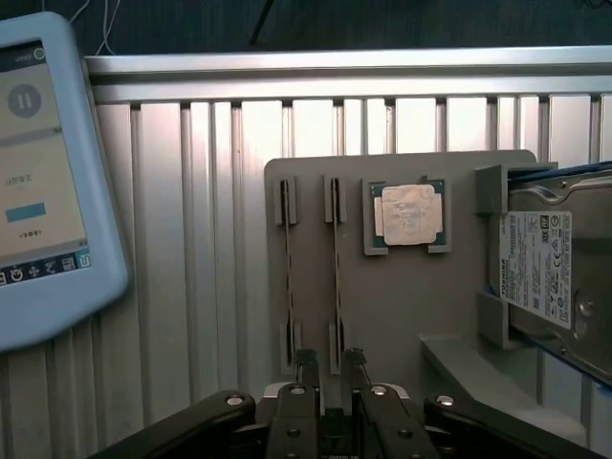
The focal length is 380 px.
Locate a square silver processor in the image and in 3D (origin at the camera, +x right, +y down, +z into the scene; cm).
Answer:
[408, 215], at (7.5, -1.4, 27.4)

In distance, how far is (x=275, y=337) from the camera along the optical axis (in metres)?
0.297

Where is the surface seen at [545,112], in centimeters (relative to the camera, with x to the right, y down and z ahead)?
(18.8, -9.6, 29.2)

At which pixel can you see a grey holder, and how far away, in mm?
(402,316), 291 mm

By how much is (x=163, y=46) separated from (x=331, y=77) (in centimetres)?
101.2

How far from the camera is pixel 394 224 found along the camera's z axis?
274mm

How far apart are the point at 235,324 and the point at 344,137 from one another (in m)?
0.172

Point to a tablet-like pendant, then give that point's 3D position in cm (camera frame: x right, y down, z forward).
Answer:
(38, 171), at (-19.1, -4.5, 26.7)

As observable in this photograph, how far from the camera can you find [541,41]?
1081 mm

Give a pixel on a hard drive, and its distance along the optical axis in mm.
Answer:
(539, 268), 218 mm

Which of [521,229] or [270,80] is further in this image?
[270,80]

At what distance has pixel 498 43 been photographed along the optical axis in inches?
42.46

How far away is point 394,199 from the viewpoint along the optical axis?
273mm

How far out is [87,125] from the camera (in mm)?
266

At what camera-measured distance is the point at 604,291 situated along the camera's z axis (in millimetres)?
171

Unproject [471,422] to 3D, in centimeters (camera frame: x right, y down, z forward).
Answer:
(4.0, 4.5, 8.9)

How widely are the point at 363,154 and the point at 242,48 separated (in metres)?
0.956

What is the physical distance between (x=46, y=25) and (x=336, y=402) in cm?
34.7

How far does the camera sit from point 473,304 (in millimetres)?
290

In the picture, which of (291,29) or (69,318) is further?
(291,29)

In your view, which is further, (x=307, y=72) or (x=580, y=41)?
(x=580, y=41)
